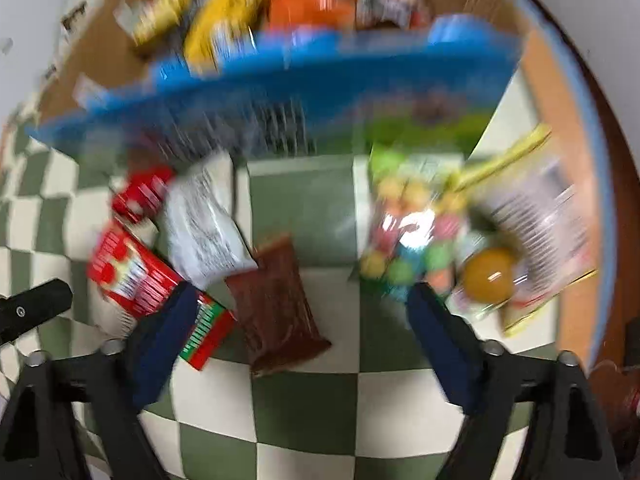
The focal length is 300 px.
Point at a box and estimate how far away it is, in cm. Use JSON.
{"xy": [466, 61], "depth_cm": 9.9}
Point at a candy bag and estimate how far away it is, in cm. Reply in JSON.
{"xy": [207, 250], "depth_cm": 19.9}
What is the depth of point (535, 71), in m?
0.175
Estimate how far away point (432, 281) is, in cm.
16.6
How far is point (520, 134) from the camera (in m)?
0.174
